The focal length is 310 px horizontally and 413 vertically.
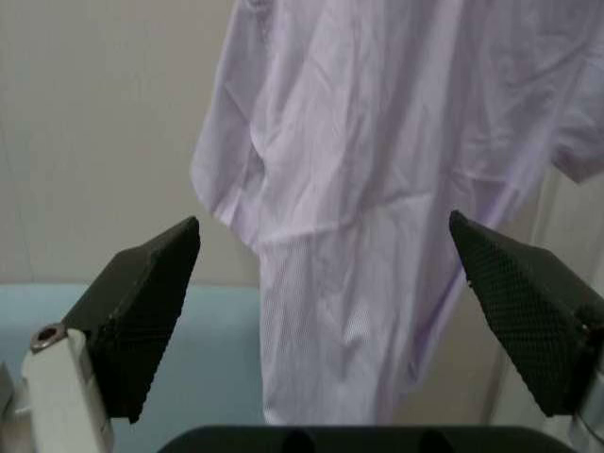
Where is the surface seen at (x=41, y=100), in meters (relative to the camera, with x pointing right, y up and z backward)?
(-0.469, 0.175, -0.548)

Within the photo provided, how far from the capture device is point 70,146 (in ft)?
1.84

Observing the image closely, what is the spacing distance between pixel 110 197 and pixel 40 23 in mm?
251

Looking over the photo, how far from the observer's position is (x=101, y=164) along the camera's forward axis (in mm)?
570

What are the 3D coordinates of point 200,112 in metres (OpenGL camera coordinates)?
(-0.186, 0.165, -0.576)

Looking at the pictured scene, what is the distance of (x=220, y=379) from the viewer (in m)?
0.63

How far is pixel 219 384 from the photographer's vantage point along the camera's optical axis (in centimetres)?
63.1

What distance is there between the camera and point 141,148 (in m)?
0.57

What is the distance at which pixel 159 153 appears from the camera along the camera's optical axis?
57.9 cm

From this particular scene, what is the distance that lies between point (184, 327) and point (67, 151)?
12.93 inches

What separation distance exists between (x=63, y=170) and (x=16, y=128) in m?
0.09

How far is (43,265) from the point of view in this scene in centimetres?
58.3

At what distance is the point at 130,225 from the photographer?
59.1 centimetres

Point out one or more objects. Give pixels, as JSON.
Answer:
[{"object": "shirt", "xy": [377, 189]}]

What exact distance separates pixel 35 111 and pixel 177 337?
405 millimetres
